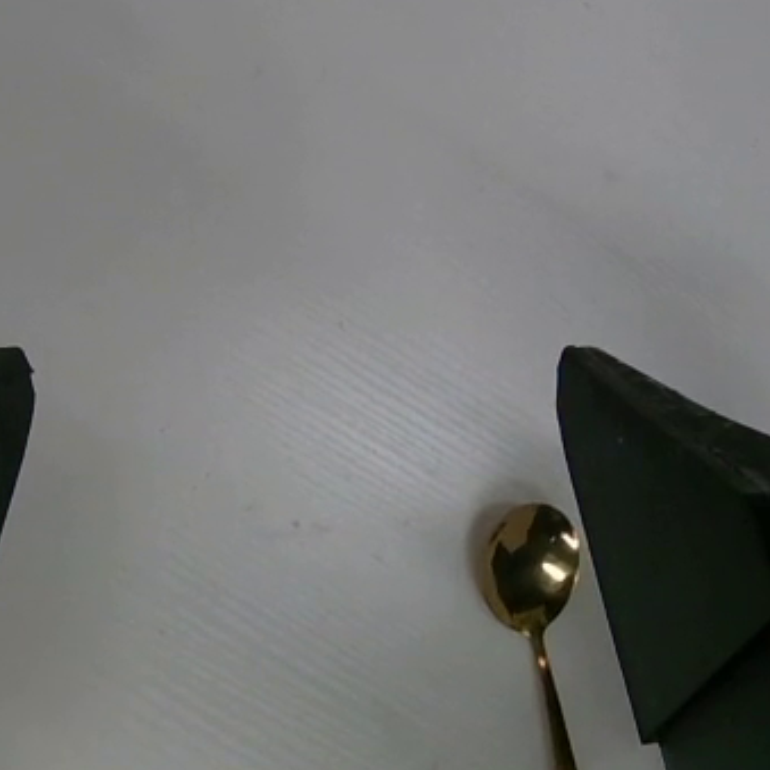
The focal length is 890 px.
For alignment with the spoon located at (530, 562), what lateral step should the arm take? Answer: Right: 8cm
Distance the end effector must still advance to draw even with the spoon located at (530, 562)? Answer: 3cm
